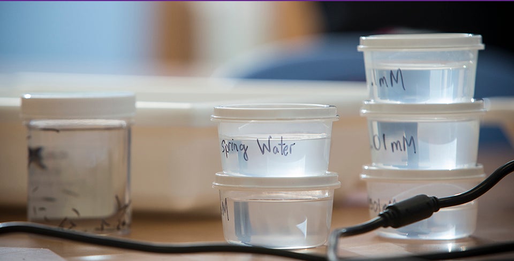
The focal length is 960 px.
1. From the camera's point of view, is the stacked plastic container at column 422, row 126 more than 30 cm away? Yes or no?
Yes.
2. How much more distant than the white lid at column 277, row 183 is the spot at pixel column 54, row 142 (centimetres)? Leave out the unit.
8.9
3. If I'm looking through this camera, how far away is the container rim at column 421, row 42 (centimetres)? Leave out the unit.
63.8
